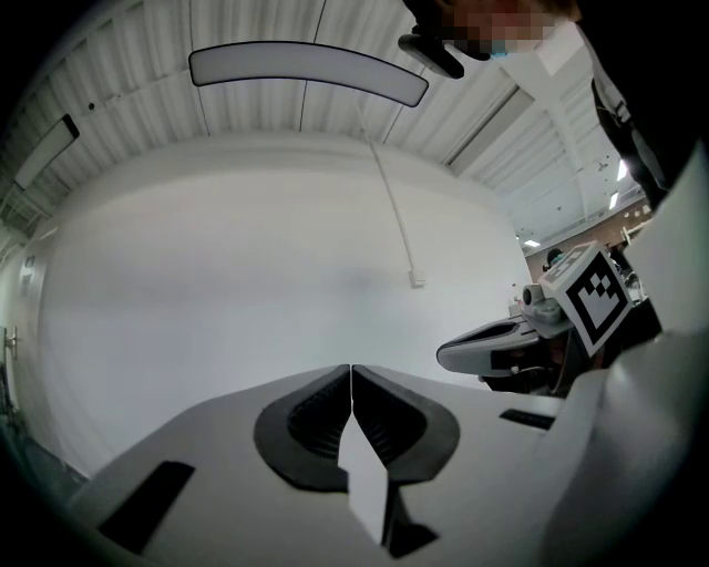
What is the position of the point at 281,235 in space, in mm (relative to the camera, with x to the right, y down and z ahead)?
(-298, -203, 666)

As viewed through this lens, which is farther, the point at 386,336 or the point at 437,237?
the point at 437,237

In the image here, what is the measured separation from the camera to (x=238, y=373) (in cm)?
48.5

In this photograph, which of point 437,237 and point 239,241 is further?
point 437,237

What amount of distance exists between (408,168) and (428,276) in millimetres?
839

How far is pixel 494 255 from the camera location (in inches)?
41.57

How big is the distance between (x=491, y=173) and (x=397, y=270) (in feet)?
5.922

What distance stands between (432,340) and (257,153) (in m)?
1.386

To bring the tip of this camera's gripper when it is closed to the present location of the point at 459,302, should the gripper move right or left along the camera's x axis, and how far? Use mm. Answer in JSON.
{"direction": "right", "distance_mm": 568}

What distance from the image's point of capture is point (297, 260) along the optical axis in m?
0.653

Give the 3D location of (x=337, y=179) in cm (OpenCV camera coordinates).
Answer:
(-8.2, -56.8, 83.3)

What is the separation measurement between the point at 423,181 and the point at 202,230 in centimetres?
137.2

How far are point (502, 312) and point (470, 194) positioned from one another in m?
1.060

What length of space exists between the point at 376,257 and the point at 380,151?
90.7 cm

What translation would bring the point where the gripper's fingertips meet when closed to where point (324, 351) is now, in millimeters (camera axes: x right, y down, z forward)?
(-111, 198, 473)

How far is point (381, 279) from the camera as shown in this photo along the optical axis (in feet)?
2.377

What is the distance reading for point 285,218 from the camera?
69.0 cm

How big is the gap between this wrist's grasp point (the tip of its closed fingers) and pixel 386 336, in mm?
586

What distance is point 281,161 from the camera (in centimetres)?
78.2

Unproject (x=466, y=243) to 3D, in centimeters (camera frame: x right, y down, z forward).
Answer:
(76.8, -26.9, 98.0)

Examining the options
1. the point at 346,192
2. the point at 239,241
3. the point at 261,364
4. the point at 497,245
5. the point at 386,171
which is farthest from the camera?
the point at 497,245

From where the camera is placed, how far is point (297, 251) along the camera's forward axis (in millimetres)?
664

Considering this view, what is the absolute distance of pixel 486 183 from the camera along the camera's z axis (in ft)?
4.730

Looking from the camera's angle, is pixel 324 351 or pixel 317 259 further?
pixel 317 259

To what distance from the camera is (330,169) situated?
0.845 meters

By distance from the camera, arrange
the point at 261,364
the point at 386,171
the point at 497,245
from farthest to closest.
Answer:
the point at 497,245 → the point at 386,171 → the point at 261,364

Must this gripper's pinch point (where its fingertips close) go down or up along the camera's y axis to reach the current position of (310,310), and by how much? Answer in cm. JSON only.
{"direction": "down", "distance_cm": 5.1}
